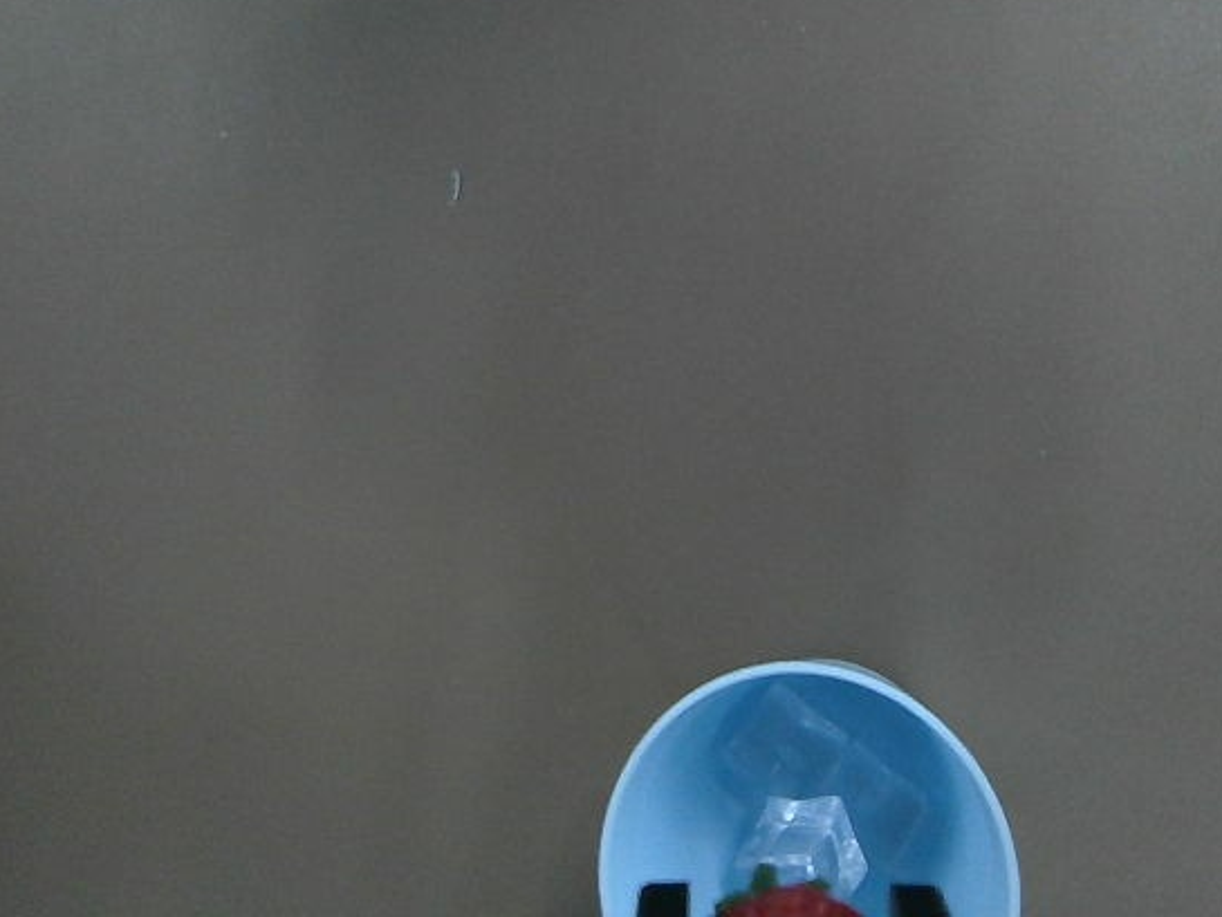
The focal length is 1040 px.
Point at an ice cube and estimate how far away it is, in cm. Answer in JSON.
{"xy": [799, 837], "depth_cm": 26.2}
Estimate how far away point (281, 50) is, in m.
0.328
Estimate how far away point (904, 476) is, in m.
0.277
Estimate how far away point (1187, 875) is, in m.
0.252
